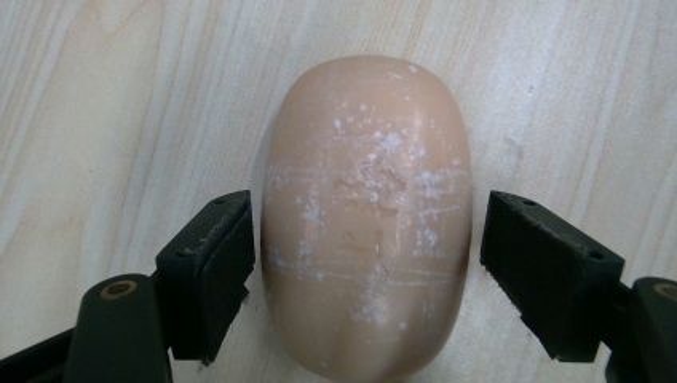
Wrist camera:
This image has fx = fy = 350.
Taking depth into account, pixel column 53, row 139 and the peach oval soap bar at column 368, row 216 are 12 centimetres apart.
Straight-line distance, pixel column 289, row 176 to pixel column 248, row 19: 7 centimetres.
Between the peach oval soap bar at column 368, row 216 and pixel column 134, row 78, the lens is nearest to the peach oval soap bar at column 368, row 216.
